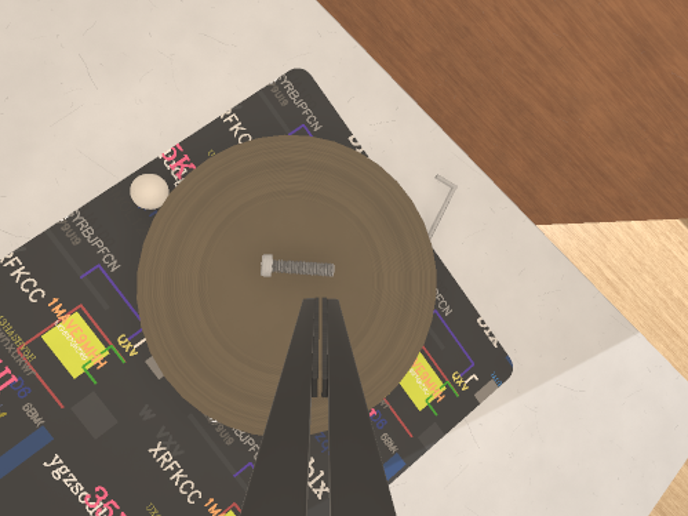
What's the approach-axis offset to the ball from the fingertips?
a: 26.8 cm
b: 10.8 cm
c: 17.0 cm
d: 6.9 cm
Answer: c
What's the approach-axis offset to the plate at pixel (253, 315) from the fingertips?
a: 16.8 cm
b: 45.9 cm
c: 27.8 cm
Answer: a
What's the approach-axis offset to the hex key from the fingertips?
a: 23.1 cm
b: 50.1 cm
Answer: a
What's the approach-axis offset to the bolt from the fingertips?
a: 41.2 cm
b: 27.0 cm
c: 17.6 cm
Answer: c
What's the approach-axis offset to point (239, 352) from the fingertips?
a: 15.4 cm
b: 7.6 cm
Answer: a
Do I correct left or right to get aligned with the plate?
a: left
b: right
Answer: a
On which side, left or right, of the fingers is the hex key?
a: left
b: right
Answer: b
